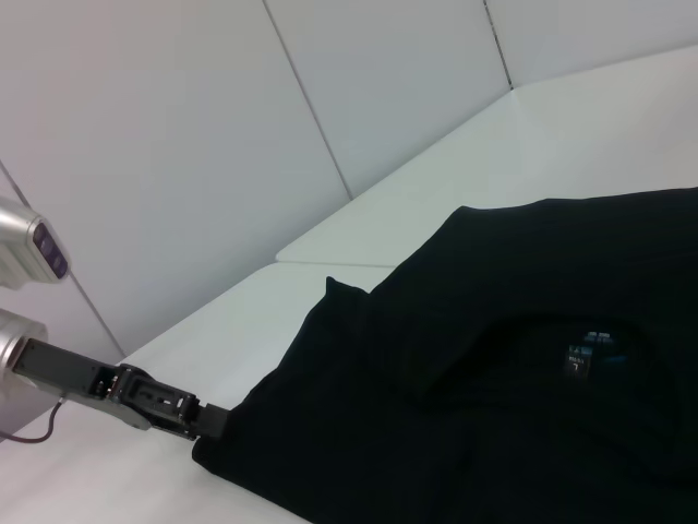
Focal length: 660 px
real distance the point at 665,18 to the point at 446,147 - 0.351 m
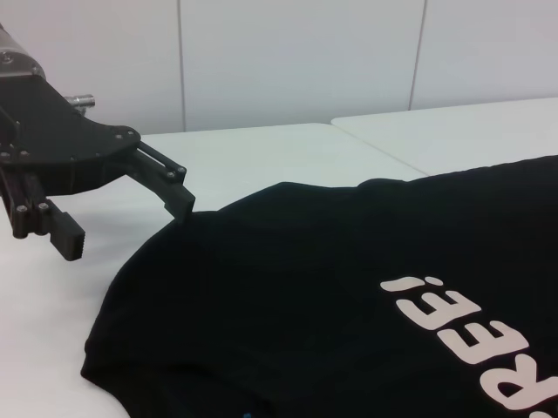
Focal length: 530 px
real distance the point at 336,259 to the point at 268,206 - 0.108 m
